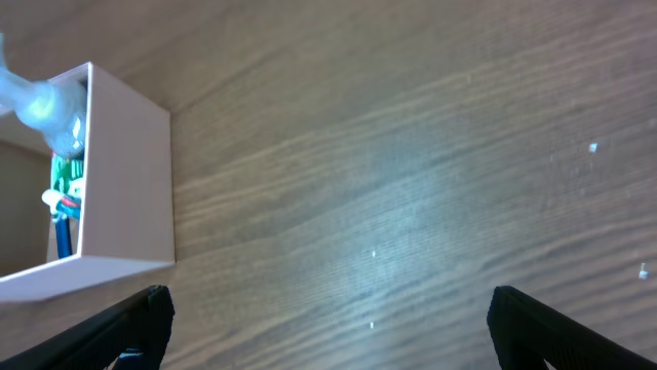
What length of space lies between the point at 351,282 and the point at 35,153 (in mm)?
429

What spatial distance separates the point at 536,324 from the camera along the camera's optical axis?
0.239 feet

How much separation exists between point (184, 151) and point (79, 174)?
12.2 cm

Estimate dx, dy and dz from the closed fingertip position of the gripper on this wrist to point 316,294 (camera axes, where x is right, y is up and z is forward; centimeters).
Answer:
(-0.8, -6.2, 19.6)

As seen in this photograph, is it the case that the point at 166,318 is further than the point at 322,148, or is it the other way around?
the point at 322,148

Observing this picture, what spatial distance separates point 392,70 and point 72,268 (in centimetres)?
33.8

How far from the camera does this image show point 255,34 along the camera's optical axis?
401mm

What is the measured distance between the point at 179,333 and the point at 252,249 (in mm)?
107

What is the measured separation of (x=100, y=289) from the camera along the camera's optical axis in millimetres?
362

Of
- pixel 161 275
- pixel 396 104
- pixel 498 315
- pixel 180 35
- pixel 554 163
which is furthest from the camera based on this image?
pixel 180 35

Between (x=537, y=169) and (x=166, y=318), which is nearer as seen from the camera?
(x=166, y=318)

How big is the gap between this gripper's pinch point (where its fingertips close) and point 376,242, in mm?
199

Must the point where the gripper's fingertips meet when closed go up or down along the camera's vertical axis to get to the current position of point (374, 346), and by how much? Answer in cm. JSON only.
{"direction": "down", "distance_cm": 9.6}

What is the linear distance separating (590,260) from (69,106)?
0.44 meters

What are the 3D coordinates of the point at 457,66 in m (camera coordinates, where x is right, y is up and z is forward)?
(0.124, 0.110, 0.311)

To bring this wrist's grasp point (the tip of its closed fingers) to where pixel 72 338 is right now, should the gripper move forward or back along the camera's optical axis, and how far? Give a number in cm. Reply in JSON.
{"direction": "back", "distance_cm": 3.1}

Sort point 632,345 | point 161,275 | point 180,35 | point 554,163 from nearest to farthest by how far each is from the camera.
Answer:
point 632,345, point 554,163, point 161,275, point 180,35

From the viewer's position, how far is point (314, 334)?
281 millimetres

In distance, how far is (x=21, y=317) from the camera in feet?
1.26

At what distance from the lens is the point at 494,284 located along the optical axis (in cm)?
25.3

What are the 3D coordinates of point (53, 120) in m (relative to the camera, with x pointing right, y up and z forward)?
(-0.231, 0.053, 0.280)

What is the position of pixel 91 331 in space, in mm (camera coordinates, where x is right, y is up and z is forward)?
(-47, -30, 66)

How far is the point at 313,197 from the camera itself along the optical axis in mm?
317

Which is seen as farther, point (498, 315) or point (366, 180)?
point (366, 180)

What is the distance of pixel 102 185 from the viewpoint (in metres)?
0.28

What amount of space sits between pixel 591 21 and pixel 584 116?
92 millimetres

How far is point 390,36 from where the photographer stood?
343mm
